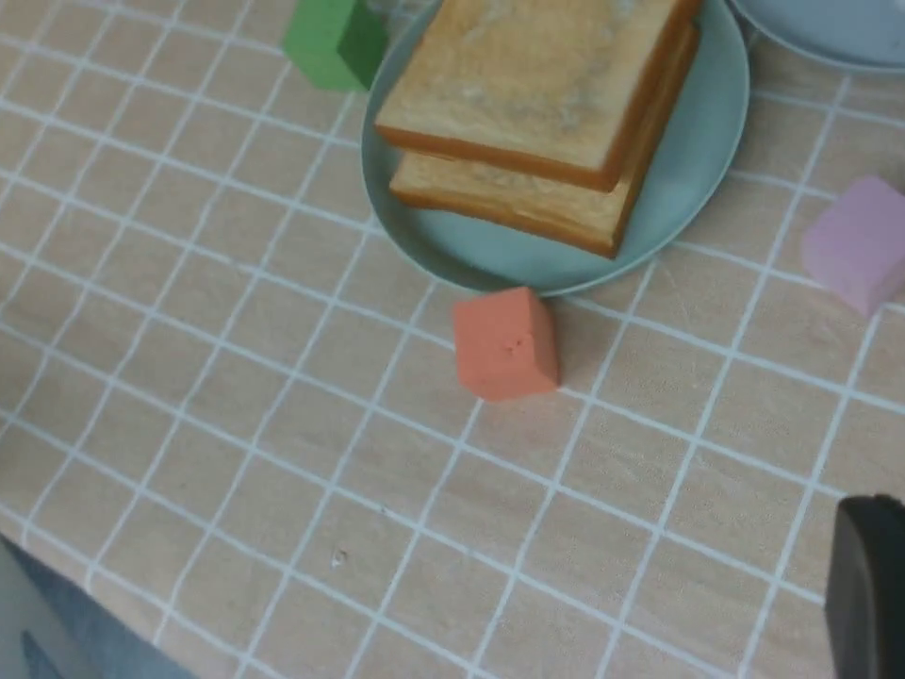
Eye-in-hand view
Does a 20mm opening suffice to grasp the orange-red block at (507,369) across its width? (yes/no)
no
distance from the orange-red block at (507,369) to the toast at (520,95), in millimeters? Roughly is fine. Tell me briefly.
That's roughly 119mm.
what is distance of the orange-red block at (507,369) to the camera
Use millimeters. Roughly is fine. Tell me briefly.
Somewhere near 346mm.
